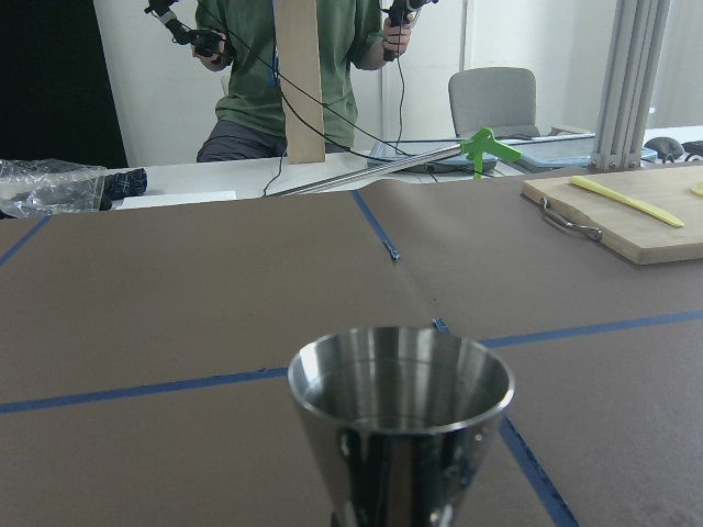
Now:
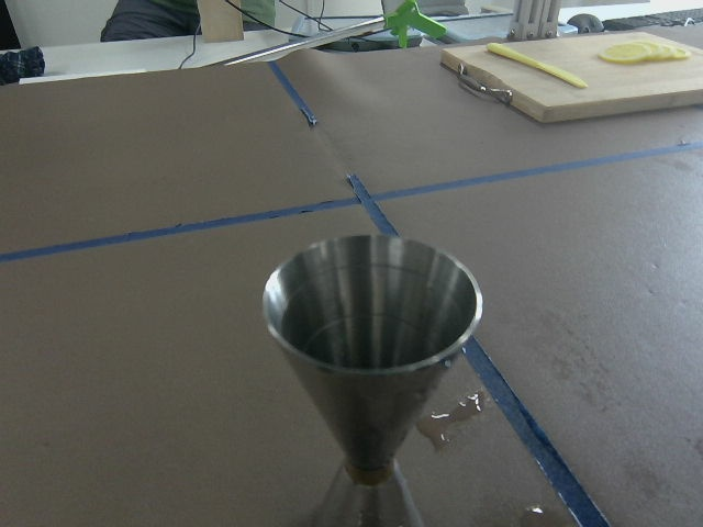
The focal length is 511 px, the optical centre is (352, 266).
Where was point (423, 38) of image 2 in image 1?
[498, 162]
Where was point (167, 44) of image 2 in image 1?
[255, 165]
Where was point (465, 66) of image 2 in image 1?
[548, 199]
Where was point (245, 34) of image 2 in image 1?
[326, 156]
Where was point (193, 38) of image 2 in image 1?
[280, 160]
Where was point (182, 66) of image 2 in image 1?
[268, 187]
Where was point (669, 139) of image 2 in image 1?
out of view
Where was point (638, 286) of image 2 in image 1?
out of view
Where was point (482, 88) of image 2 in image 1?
[569, 224]
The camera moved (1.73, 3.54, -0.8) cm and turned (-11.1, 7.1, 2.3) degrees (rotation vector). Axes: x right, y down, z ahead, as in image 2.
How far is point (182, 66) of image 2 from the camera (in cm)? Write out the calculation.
Same point in image 1: (268, 187)
Lens distortion: small
Without the rotation = (268, 187) rotated by (11.1, -7.1, -2.3) degrees = (189, 82)
Disparity in y = 82 - 66 = 16 px
Pixels from centre = 82 - 266 = -184 px
Depth = (focal length * move down - pixels from centre * move ahead) / disparity = (511 * 3.54 - (-184) * (-0.8)) / 16 = (1808.94 - 147.2) / 16 = 1661.74 / 16 = 103.9 cm
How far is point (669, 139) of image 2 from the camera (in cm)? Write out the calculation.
Same point in image 1: out of view, so can't triangulate
Depth: about 46.6 cm
